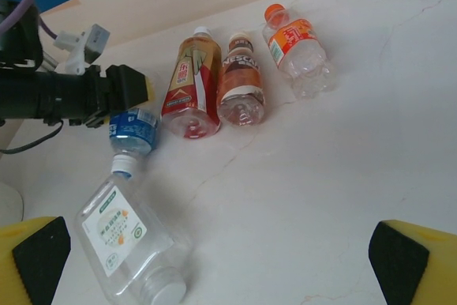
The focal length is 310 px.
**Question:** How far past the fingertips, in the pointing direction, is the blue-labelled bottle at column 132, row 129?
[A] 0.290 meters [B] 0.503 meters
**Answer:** A

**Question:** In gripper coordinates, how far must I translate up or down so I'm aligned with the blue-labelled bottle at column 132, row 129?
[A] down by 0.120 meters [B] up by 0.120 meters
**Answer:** A

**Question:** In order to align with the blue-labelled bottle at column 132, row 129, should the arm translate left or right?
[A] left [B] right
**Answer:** A

